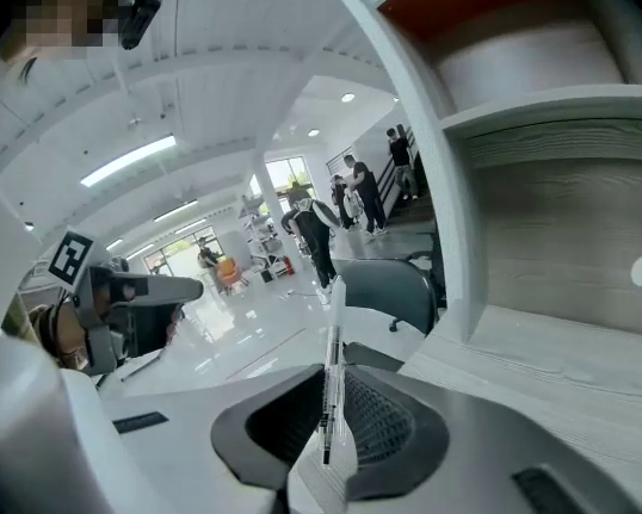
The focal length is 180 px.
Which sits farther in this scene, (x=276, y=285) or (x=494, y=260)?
(x=276, y=285)

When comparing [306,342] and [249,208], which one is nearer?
[306,342]

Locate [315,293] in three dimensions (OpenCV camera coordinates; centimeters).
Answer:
(-8.1, 53.4, 255.7)

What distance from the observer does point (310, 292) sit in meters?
2.658

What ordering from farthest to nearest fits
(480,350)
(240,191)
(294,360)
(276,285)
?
1. (240,191)
2. (276,285)
3. (294,360)
4. (480,350)

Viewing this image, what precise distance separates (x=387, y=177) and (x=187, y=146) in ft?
13.201

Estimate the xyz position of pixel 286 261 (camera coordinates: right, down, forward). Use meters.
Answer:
(-0.747, 0.101, 3.922)

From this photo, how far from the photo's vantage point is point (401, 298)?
0.495 meters

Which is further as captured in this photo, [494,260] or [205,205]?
[205,205]

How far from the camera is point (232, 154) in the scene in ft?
9.681

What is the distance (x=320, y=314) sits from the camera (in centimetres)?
201.9

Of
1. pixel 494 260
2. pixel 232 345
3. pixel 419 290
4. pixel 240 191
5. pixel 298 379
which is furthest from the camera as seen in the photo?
pixel 240 191

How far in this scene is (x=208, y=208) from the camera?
3975 mm

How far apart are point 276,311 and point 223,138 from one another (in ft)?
9.808

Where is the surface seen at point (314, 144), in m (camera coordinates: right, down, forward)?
(-0.191, -2.748, 4.083)

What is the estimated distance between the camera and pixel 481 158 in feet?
0.688

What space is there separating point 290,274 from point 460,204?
378.4 cm

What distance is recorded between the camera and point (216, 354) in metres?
1.872

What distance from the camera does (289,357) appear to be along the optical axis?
151.4cm

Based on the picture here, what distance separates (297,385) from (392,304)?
1.696ft

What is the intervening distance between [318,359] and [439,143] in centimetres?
157.7

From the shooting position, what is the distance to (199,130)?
2.123 meters

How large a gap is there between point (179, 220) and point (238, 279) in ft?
6.664
